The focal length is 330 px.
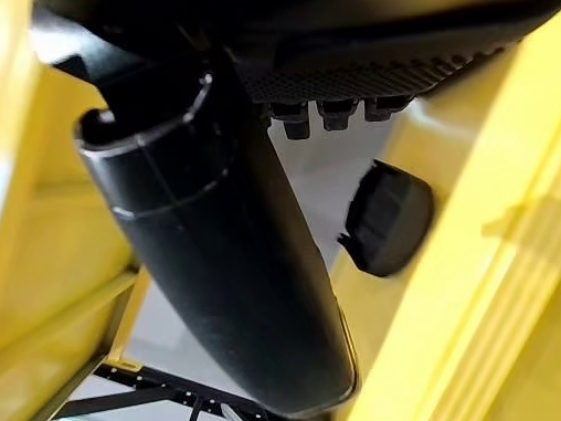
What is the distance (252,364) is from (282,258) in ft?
0.088

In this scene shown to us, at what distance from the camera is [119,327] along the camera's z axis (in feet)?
2.327

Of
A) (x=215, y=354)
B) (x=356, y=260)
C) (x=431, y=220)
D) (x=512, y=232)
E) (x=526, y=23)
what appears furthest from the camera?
(x=356, y=260)

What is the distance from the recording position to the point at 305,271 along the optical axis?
0.066m

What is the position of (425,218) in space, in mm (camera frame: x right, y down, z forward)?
(166, 9, 374)

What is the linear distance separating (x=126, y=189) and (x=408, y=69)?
5.2 cm

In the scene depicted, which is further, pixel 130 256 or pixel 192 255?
pixel 130 256

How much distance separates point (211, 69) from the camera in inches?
1.97

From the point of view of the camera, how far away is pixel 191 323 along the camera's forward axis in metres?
0.066

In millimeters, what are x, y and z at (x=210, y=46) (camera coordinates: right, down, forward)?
(-10, -24, 51)

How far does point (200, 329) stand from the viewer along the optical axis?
6.7 cm

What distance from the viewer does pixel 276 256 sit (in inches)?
2.38

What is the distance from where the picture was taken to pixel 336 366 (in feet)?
0.254

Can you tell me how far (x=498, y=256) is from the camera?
244 mm

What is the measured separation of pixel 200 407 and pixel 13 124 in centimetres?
68.6

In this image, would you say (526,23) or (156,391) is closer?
(526,23)

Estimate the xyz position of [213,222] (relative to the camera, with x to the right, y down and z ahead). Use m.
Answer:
(-0.010, 0.002, 0.053)

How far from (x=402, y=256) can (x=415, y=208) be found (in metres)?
0.059

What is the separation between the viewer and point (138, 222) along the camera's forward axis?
5.3 centimetres

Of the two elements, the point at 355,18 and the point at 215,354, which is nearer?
the point at 355,18

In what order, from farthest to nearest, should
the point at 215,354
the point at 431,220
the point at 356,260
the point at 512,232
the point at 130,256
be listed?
the point at 130,256 > the point at 356,260 > the point at 431,220 > the point at 512,232 > the point at 215,354

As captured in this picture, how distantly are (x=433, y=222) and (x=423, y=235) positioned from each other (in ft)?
0.062
